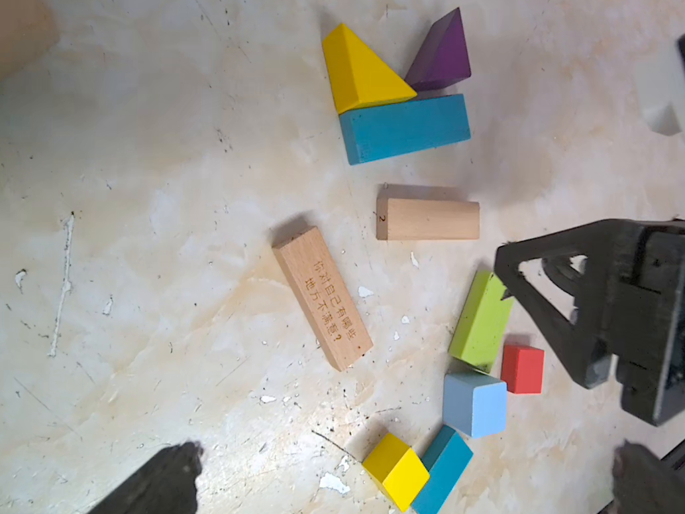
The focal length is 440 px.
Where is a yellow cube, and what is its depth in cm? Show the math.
Pixel: (394, 465)
Opposite edges: (380, 486), (416, 455)
Size in the image = √((416 - 380)² + (486 - 455)²) = 48 px
Physical size ≈ 2.6 cm
Depth = focal length · physical size / size in the image = 440 · 2.6 / 48 = 23.8 cm
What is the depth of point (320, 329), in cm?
24.5
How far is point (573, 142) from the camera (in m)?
0.393
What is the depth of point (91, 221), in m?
0.200
